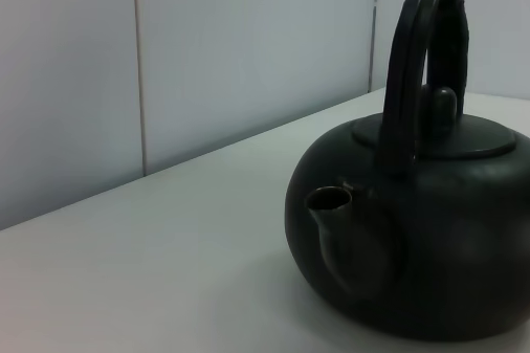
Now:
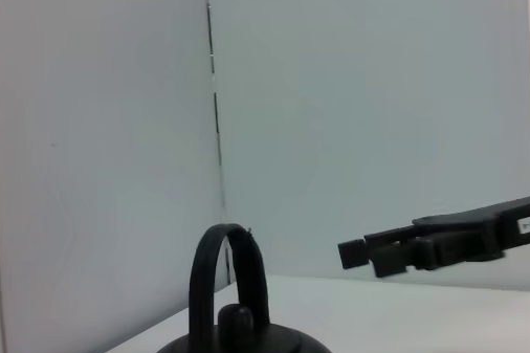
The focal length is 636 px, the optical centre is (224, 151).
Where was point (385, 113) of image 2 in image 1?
out of view
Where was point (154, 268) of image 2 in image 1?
[294, 63]
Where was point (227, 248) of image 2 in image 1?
[371, 53]
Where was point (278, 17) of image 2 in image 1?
out of view
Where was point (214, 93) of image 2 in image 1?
out of view
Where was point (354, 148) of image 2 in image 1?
out of view
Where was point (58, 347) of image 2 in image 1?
[193, 128]
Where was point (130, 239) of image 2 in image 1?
[273, 26]
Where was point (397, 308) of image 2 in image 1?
out of view
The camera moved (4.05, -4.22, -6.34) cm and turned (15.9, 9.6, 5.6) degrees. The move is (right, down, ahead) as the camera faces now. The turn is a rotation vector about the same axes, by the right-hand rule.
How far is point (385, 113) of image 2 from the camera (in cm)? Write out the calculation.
Same point in image 1: out of view, so can't triangulate
Estimated depth ≈ 78.8 cm
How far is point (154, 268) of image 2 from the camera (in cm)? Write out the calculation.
Same point in image 1: (294, 63)
Lens distortion: small
Without the rotation = (294, 63) rotated by (-15.9, -9.6, -5.6) degrees = (186, 240)
Parallax in x = 186 - 154 = 32 px
Pixels from centre = 186 - 224 = -38 px
Depth = (focal length * move right - pixels from centre * move ahead) / parallax = (636 * 4.05 - (-38) * (-6.34)) / 32 = (2575.8 - 240.92) / 32 = 2334.88 / 32 = 73.0 cm
